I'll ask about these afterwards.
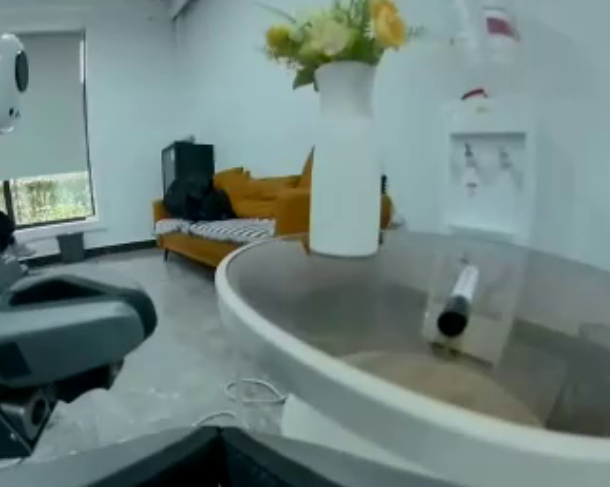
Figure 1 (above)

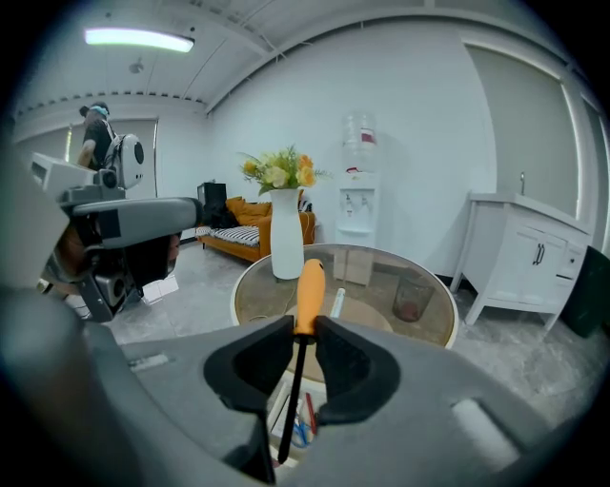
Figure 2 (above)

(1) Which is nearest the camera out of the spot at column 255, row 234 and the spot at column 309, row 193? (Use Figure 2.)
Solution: Pretty sure it's the spot at column 255, row 234.
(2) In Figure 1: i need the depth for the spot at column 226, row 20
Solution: 7.2 ft or so.
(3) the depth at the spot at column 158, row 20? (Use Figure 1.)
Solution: Estimated at 8.7 ft.
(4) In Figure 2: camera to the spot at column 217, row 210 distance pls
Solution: About 5.6 ft.
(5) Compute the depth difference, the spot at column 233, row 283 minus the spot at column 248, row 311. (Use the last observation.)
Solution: Estimated 2.8 ft.
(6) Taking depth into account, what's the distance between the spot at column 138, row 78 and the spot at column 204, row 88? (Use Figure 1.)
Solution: ~2.8 ft
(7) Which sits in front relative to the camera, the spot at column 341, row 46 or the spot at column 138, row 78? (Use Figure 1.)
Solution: Should be the spot at column 341, row 46.
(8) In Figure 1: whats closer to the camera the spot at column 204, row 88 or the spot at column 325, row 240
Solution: That would be the spot at column 325, row 240.
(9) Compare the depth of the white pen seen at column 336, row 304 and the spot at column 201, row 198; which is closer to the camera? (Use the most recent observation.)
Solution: The white pen seen at column 336, row 304 is closer to the camera.
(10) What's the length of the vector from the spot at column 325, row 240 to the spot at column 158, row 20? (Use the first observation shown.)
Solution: approx 12.5 ft
